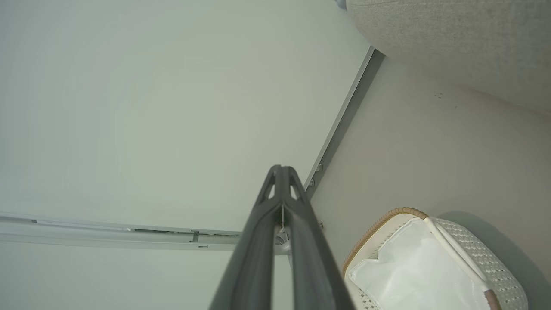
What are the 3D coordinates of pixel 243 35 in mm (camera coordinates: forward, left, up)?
(577, 87, 324)

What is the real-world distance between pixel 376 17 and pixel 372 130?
465mm

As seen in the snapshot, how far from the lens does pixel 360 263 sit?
0.480m

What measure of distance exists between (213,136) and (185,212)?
37.8 centimetres

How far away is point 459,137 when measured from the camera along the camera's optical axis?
440 millimetres

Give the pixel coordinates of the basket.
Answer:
(477,254)

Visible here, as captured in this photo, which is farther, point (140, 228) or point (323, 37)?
point (140, 228)

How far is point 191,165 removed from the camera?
2.513ft

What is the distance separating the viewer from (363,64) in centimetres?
66.9

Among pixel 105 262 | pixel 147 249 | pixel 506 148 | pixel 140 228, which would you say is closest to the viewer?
pixel 506 148

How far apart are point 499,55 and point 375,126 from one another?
1.755ft

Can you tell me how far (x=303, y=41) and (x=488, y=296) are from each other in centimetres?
64.3

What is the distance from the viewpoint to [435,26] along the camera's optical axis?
20.5 cm

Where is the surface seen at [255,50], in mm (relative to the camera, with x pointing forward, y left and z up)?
(602, 56, 297)

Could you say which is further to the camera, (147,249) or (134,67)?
(147,249)

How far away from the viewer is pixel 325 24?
0.594 metres

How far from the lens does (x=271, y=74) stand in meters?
0.644

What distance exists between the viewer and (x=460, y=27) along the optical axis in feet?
0.589
